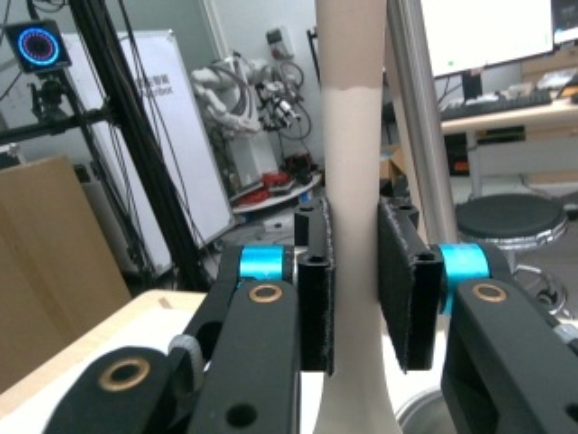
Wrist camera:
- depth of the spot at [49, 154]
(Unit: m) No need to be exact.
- 2.0 metres, roughly.
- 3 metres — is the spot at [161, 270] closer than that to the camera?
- Yes
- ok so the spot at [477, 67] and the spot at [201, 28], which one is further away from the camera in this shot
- I'd go with the spot at [201, 28].
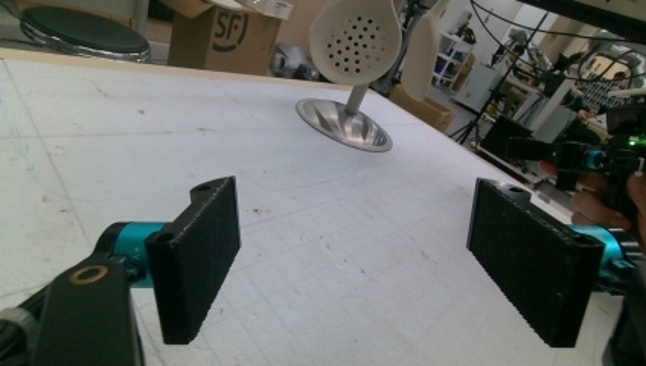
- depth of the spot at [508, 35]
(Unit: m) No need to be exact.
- 4.1 metres, roughly.
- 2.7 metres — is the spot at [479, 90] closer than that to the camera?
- No
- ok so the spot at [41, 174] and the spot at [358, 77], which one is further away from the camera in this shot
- I'd go with the spot at [358, 77].
